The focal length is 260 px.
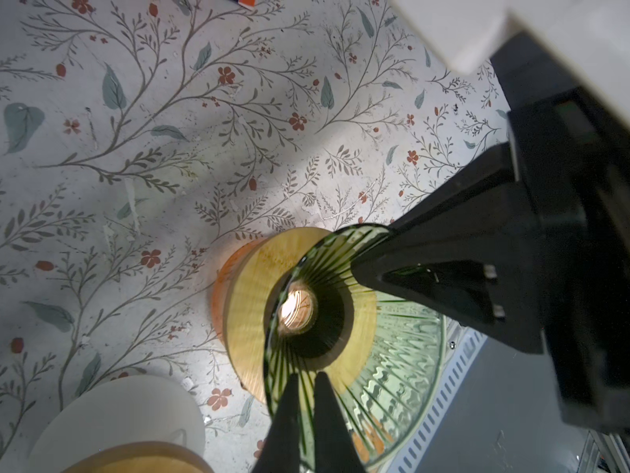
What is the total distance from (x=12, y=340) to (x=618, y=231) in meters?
0.295

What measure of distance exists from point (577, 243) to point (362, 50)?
32.0cm

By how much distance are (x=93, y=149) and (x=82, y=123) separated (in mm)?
18

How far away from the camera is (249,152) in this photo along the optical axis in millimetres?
245

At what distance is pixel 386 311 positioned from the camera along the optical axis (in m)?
0.168

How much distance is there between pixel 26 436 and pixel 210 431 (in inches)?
4.61

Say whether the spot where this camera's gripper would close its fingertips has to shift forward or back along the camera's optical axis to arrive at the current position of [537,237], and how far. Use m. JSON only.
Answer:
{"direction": "back", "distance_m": 0.019}

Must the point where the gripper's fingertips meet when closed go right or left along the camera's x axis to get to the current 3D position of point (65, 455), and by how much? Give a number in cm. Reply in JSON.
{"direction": "left", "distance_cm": 12.2}

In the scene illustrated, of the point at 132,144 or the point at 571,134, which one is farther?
the point at 132,144

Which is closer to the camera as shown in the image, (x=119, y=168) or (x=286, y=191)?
(x=119, y=168)

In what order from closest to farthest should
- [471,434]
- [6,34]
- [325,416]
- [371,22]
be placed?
[325,416]
[6,34]
[371,22]
[471,434]

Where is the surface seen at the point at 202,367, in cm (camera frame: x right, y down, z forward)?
(-9.4, 10.2, 21.8)

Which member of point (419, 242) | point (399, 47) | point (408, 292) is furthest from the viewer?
point (399, 47)

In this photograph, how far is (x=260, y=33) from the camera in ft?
0.840

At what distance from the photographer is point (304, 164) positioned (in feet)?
0.894

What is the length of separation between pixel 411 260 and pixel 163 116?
217 millimetres

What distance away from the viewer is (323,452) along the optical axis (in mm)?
62

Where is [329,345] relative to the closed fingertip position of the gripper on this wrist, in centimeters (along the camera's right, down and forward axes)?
(1.3, 1.2, 7.1)

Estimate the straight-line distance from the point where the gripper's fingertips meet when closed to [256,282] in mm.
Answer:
64

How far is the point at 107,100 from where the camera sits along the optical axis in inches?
7.67

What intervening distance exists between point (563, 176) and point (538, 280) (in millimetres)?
29

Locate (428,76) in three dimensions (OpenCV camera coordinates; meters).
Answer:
(0.154, -0.204, 0.369)

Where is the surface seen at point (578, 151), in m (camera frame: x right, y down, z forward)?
(0.080, -0.024, 0.084)

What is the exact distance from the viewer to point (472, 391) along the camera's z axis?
38.0 centimetres

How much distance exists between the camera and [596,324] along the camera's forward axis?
0.072 meters

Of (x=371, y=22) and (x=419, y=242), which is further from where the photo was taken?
(x=371, y=22)

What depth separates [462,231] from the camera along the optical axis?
9.1cm
